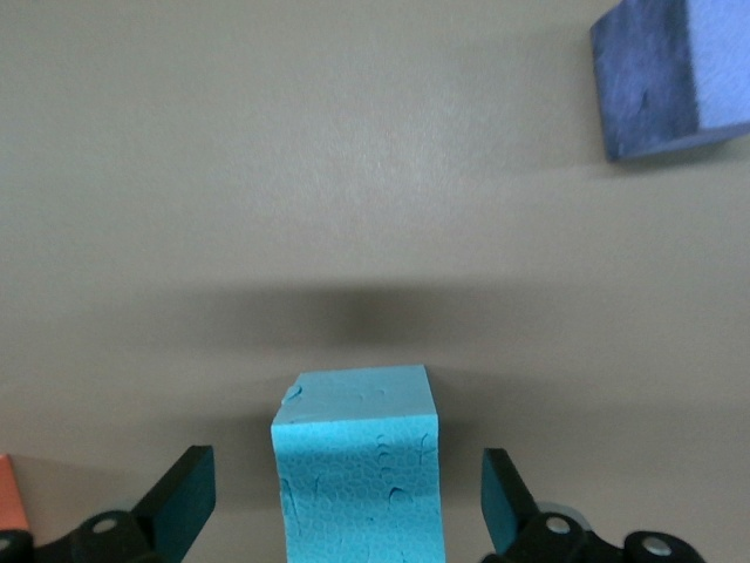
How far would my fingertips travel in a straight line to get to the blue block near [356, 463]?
0.9 cm
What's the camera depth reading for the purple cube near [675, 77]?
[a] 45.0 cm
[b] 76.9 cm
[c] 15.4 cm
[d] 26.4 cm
[c] 15.4 cm
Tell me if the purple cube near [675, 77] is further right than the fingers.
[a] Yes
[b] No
[a] Yes
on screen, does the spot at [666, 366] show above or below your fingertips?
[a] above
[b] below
[a] above
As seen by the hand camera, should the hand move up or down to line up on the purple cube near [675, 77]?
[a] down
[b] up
[b] up
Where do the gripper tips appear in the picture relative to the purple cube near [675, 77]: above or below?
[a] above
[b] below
[b] below
